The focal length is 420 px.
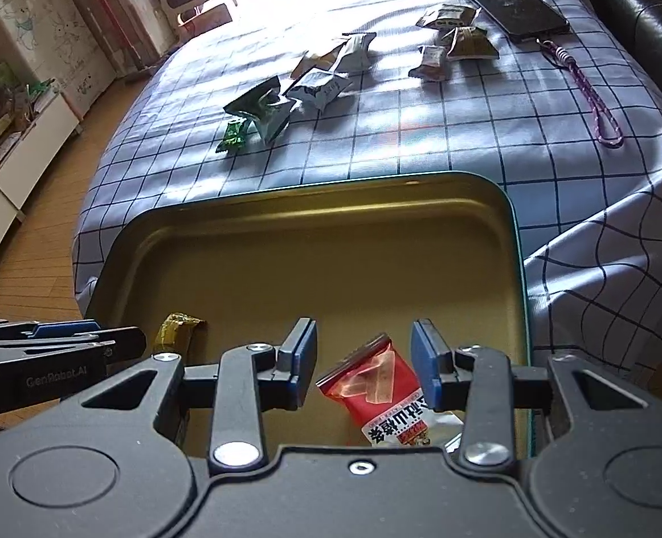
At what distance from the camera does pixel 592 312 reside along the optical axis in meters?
0.23

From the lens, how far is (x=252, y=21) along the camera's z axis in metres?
0.59

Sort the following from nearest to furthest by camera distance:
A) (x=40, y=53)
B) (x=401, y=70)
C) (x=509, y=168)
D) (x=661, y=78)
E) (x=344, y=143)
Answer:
(x=509, y=168) < (x=344, y=143) < (x=401, y=70) < (x=661, y=78) < (x=40, y=53)

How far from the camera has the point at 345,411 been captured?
0.23 metres

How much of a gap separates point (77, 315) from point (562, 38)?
4.952ft

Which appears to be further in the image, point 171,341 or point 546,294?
point 171,341

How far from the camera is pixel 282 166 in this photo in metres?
0.37

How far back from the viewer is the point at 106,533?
4.0cm

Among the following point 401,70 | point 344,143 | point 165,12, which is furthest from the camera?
point 165,12

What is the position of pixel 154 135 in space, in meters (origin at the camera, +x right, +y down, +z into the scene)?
(-0.226, -0.162, 0.486)

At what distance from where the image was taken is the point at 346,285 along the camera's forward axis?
27.2 cm

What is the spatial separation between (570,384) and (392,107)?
1.134ft

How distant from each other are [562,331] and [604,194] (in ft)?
0.40

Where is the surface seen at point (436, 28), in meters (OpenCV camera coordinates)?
(0.118, -0.274, 0.421)

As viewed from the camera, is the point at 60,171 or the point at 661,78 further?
the point at 60,171

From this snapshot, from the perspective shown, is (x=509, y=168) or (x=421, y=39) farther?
(x=421, y=39)

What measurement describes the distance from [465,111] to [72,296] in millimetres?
1473

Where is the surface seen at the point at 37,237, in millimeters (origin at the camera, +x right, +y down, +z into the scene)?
(-1413, -112, 1681)

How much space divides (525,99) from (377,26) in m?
0.24

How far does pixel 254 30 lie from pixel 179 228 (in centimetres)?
40.2

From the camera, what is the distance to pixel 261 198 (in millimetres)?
305

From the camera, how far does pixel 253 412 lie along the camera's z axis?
0.236 feet

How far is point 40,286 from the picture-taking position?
1449mm
